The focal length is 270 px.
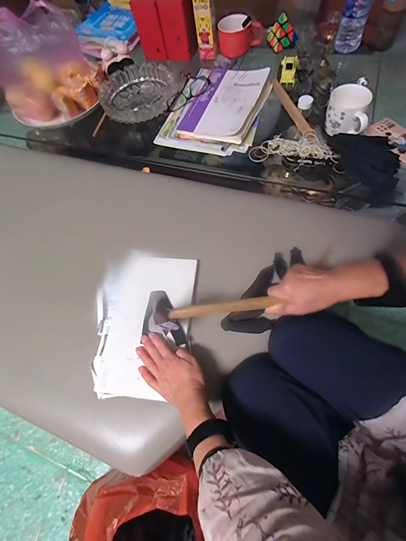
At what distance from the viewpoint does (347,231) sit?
0.546 m

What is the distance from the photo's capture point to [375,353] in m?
0.442

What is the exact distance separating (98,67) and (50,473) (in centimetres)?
119.6

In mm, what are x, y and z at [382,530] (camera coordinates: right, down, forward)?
(208, 302, 318)

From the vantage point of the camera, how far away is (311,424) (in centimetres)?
40.6

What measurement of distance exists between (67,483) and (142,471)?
1.573 ft

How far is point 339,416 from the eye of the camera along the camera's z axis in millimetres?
449

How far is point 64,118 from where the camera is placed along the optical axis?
81.9cm

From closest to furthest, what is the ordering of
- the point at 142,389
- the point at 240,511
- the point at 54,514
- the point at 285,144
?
the point at 240,511 < the point at 142,389 < the point at 285,144 < the point at 54,514

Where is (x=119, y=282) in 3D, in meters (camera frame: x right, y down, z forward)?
(-0.191, 0.027, 0.623)

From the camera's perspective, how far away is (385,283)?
0.376 m

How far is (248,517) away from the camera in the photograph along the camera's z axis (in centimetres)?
27.7

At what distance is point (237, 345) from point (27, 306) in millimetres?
565

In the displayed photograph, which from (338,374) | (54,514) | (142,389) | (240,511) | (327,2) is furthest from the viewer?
(327,2)

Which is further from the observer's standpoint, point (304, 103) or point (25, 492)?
point (25, 492)

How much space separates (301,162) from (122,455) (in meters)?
0.706

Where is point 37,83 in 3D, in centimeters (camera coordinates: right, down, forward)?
(-49.7, -56.4, 82.4)

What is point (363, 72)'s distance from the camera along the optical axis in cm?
153.2

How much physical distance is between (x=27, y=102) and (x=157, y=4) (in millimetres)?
468

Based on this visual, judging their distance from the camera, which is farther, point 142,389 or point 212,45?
point 212,45

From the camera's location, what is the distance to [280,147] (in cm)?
66.4

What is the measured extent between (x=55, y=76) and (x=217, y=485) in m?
1.072

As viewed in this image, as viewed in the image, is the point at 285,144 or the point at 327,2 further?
the point at 327,2
